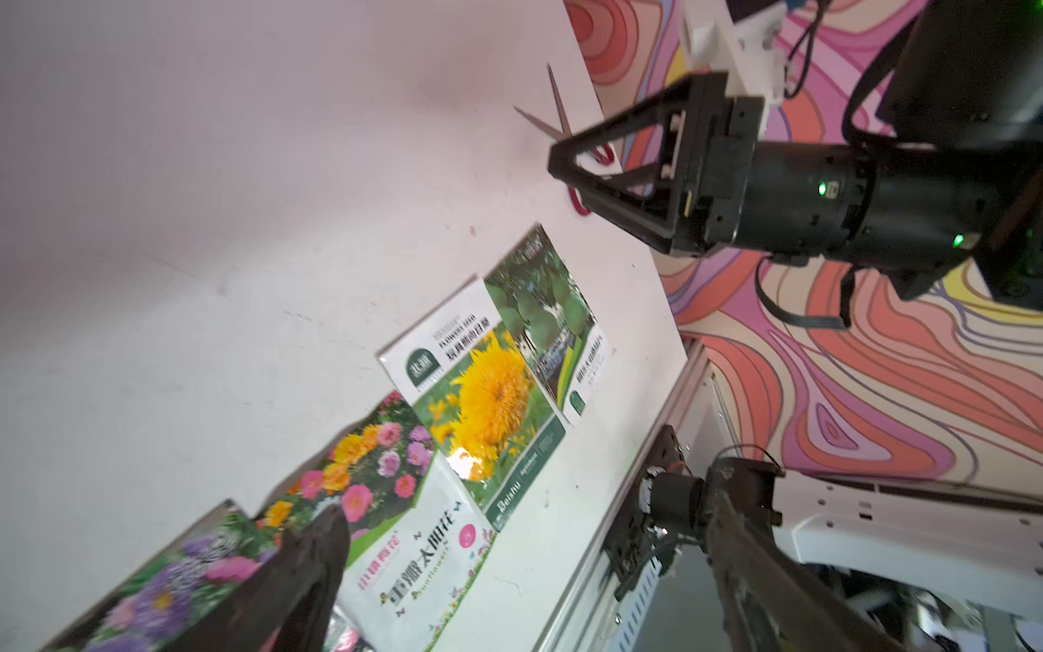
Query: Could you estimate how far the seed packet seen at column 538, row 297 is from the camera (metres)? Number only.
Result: 0.38
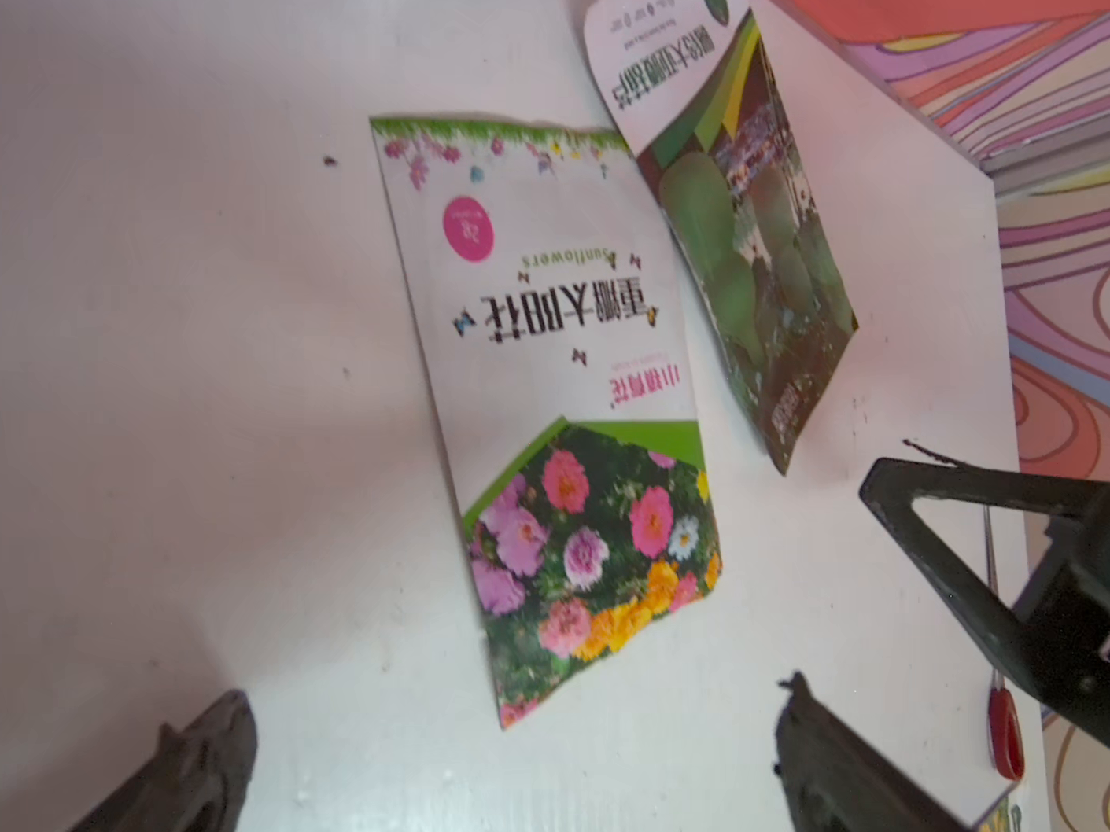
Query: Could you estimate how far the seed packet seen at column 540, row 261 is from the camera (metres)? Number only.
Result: 0.16
